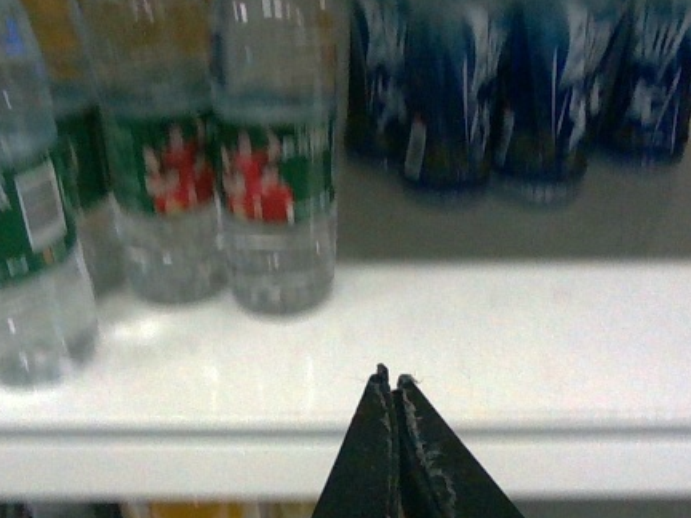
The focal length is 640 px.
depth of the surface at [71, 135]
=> 31.4 cm
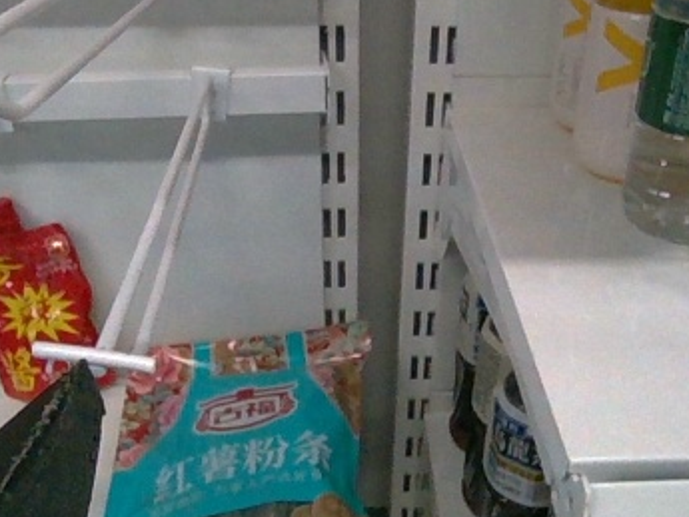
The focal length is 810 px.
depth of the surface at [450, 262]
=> 65.2 cm
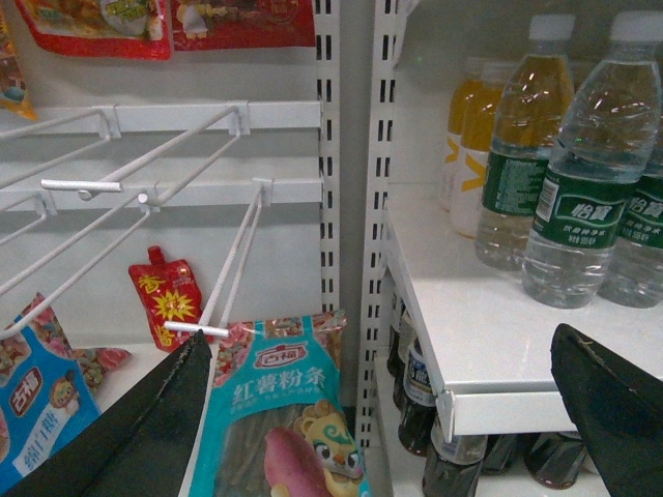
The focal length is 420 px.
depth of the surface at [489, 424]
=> 28.2 cm
